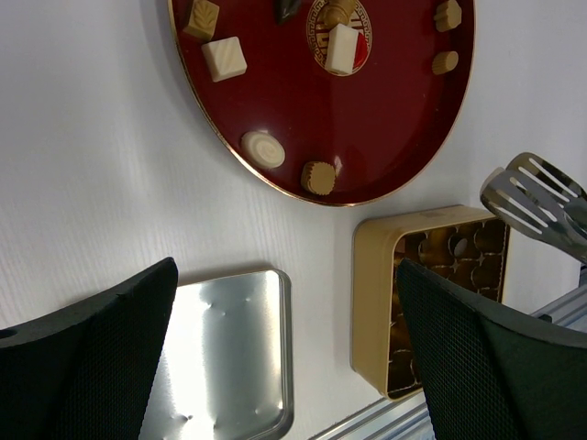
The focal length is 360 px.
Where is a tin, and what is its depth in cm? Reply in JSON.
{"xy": [371, 302], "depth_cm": 35.6}
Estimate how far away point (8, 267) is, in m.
0.234
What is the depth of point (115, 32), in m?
0.238
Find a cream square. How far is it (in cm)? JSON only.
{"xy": [225, 58], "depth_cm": 25.9}
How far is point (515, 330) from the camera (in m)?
0.075
